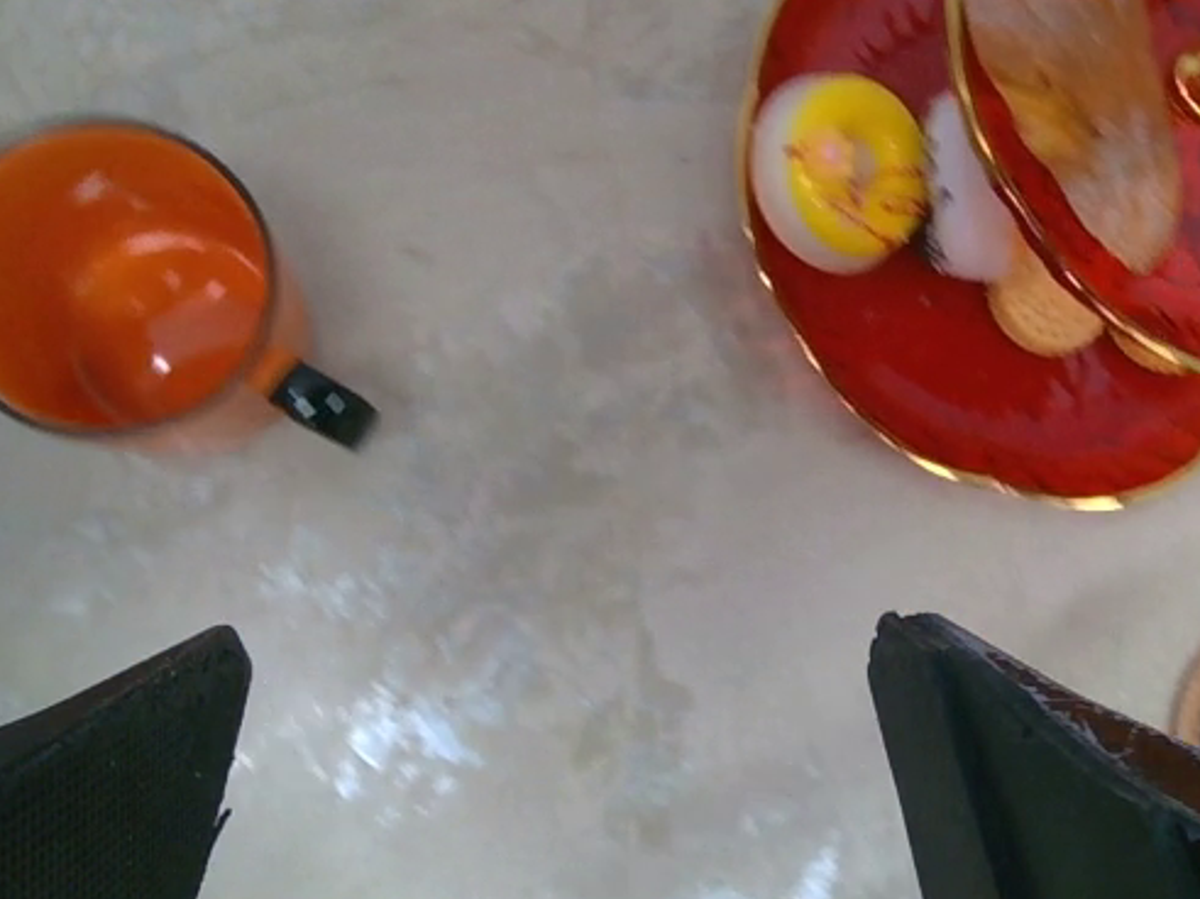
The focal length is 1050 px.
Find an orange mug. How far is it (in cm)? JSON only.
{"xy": [116, 304], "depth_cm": 34.8}
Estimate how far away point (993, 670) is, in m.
0.114
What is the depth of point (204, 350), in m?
0.357
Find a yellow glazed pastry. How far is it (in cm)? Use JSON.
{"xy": [834, 172], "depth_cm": 35.2}
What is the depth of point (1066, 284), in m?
0.269
